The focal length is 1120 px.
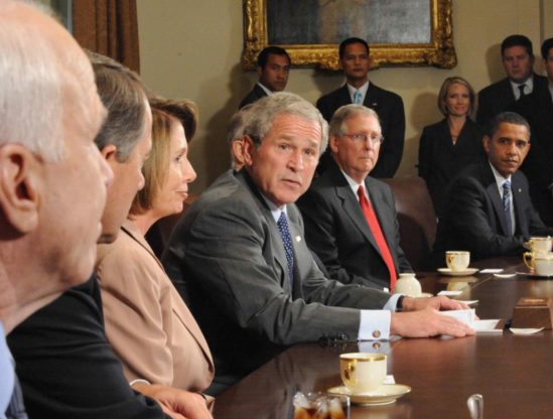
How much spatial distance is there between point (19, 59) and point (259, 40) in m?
8.10

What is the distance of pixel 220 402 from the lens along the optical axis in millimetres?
2198

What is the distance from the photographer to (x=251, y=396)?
2.23 metres

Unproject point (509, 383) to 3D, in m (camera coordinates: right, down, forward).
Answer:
(0.47, 0.35, 2.27)

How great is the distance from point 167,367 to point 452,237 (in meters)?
4.07

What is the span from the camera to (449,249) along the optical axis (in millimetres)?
6111

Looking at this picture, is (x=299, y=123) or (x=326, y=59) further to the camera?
(x=326, y=59)

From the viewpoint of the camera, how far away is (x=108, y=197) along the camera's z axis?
2.11 m

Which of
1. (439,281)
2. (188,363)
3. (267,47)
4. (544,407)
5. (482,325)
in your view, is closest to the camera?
(544,407)

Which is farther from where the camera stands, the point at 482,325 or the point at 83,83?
the point at 482,325

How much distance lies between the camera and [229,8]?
9.09 meters

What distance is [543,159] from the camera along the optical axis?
7897 mm

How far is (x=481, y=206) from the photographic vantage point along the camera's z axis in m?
6.12

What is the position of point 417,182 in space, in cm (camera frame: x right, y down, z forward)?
(80, -15, 632)

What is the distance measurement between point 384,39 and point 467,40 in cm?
69

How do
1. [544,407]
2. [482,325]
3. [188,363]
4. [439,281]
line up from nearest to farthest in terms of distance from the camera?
[544,407] < [188,363] < [482,325] < [439,281]

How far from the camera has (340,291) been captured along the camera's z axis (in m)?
3.65

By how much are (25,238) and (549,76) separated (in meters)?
7.67

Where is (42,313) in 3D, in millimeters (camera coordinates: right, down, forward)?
(-344, 154, 1649)

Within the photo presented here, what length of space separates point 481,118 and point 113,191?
6653mm

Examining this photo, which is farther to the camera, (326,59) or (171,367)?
(326,59)

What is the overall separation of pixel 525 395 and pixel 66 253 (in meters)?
1.29

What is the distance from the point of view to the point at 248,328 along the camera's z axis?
309cm
